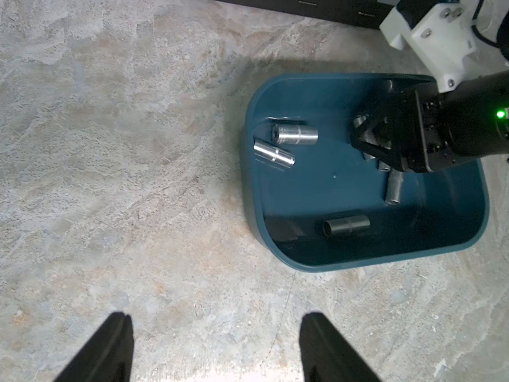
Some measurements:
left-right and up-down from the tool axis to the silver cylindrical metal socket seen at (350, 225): right by 0.141m, then down by 0.097m
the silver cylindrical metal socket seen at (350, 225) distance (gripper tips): 0.245m
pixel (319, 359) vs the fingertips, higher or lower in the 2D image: lower
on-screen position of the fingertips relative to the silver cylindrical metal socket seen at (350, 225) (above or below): below
